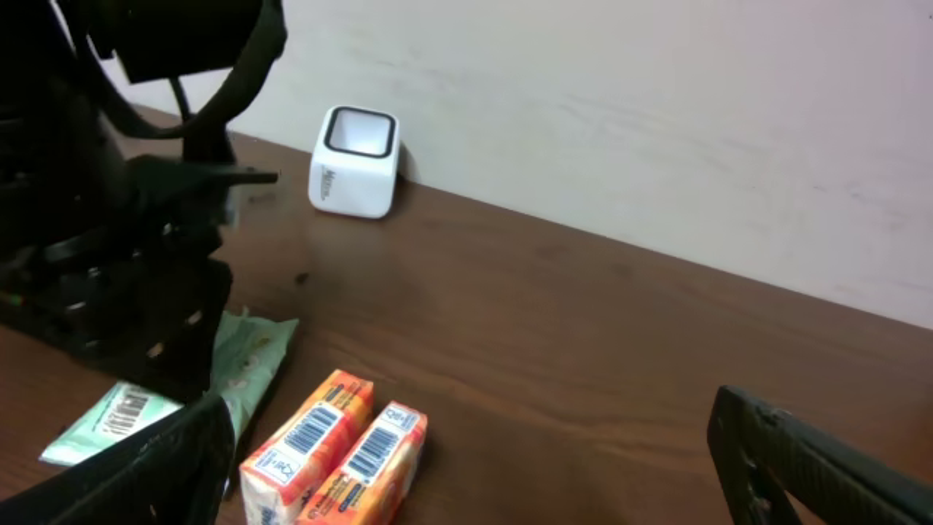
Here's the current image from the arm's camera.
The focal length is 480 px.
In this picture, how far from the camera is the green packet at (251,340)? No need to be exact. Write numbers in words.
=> Thirty centimetres.
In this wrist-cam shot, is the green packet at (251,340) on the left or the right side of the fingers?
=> Left.
